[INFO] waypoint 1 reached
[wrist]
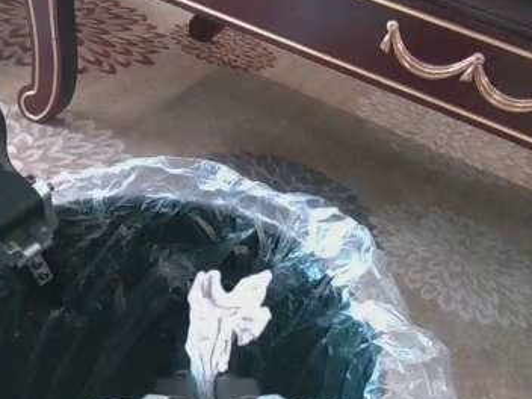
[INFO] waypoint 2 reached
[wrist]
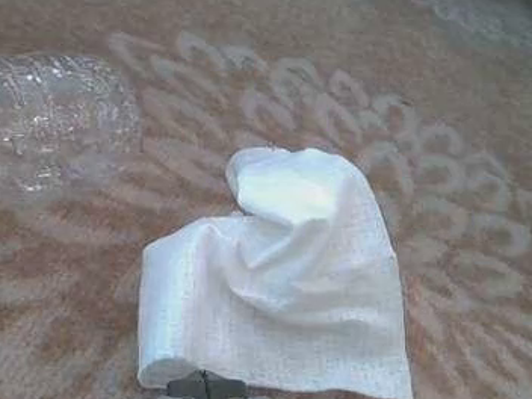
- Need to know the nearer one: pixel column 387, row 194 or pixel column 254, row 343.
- Pixel column 254, row 343 is nearer the lens.
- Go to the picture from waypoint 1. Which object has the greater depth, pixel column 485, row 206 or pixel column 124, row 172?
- Pixel column 485, row 206.
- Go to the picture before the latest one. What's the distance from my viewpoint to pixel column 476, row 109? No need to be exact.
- The camera is 83 cm from pixel column 476, row 109.
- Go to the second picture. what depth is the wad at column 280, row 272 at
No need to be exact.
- That's 24 cm.
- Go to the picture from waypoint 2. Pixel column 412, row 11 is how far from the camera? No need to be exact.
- Roughly 75 cm from the viewpoint.
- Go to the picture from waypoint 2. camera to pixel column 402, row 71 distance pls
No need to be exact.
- 58 cm from the camera.
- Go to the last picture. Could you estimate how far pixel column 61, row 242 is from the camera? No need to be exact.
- Maybe 25 cm.
